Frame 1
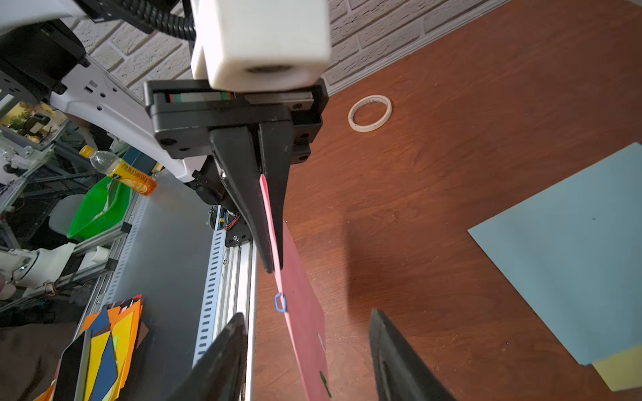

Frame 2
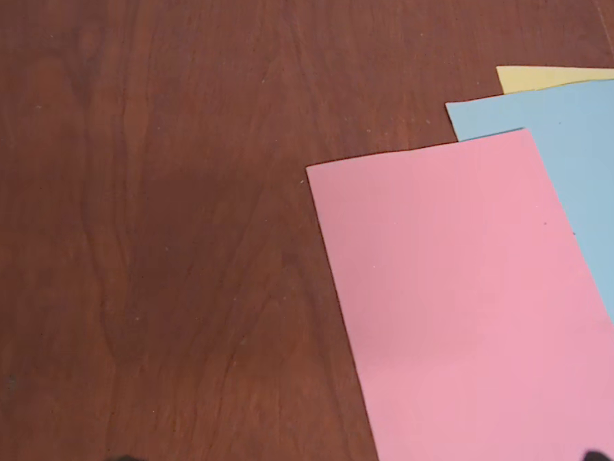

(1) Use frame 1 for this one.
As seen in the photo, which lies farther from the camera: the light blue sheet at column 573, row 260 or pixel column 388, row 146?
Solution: Pixel column 388, row 146.
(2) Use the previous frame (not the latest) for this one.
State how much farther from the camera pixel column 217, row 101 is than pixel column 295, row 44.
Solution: 7.0 cm.
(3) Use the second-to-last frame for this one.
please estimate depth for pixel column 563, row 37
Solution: 36.7 cm.
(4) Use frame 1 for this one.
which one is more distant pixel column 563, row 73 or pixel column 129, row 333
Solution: Pixel column 129, row 333.
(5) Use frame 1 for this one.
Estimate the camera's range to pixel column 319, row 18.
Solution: 5.8 cm.
